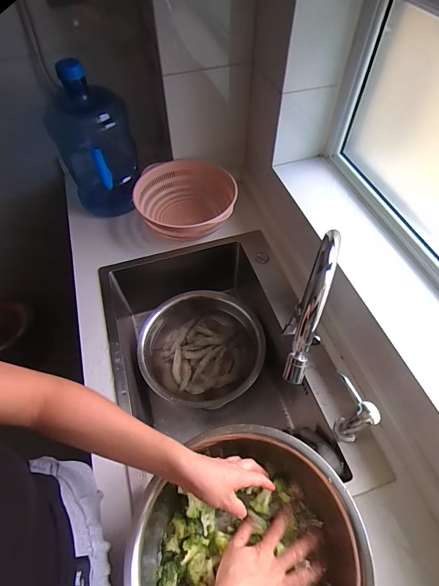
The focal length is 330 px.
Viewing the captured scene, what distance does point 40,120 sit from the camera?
807 mm

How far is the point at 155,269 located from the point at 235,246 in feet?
0.75

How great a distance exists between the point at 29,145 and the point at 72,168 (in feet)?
0.38

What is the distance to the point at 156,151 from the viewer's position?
127.5 cm

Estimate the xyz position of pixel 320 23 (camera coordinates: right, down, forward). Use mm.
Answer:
(181, -485, 595)

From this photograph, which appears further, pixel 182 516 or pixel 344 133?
pixel 344 133

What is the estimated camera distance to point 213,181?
978 millimetres

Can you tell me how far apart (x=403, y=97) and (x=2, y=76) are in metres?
0.86

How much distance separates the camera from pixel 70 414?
40.9 cm

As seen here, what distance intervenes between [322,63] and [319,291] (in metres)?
0.54

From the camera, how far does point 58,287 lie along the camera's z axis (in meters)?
1.38

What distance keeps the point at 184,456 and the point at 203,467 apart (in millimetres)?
30

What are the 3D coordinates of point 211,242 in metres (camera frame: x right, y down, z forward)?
(-0.022, -0.137, 0.907)

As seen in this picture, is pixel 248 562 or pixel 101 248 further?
pixel 101 248

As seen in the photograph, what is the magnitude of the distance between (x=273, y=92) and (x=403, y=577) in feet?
4.29

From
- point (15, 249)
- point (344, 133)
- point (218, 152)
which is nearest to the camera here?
point (344, 133)

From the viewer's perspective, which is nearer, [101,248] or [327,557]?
[327,557]

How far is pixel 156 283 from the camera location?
3.060ft

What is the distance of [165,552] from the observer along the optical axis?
1.634 ft

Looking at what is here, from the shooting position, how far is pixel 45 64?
2.908 ft

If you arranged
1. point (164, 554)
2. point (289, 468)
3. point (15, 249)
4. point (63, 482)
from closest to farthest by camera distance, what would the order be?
point (63, 482), point (164, 554), point (289, 468), point (15, 249)

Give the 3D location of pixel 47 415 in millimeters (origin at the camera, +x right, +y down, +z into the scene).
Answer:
(-208, 147, 400)

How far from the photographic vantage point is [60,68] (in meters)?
0.77
